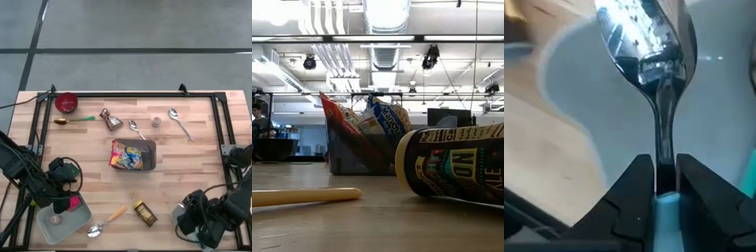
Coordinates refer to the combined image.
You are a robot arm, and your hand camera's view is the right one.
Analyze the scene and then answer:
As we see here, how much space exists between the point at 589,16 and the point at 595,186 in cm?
11.5

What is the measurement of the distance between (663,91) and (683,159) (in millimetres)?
21

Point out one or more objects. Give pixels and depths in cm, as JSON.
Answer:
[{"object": "teal-handled metal spoon", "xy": [645, 25], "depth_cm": 9.8}]

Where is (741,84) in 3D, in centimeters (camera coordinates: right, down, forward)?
(6.3, -2.3, 18.8)

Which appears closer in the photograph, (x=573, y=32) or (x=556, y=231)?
(x=573, y=32)

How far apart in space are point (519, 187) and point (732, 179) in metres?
0.159

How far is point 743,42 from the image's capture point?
0.601ft

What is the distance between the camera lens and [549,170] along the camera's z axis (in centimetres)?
24.9

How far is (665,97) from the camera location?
0.328 feet

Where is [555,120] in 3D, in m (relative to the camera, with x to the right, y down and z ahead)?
(-0.052, -0.004, 0.238)

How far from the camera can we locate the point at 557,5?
8.57 inches

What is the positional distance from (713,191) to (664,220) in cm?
1.9

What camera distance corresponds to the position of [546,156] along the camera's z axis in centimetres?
24.7

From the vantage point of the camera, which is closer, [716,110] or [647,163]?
[647,163]

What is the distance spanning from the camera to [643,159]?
10.1 cm

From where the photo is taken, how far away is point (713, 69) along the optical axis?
19.2cm

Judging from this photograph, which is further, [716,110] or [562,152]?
[562,152]

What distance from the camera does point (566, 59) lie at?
0.225 metres
